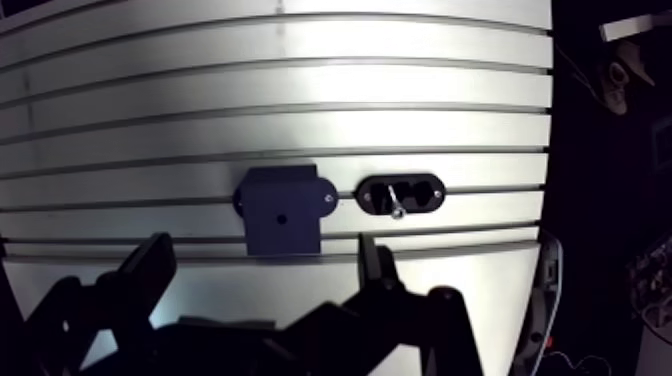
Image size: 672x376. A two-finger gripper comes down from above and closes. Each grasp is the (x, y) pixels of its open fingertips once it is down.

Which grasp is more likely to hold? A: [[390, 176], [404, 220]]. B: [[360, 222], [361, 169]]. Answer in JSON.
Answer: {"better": "A", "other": "slips"}

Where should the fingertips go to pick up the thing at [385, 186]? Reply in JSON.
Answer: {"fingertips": [[403, 225], [405, 171]]}

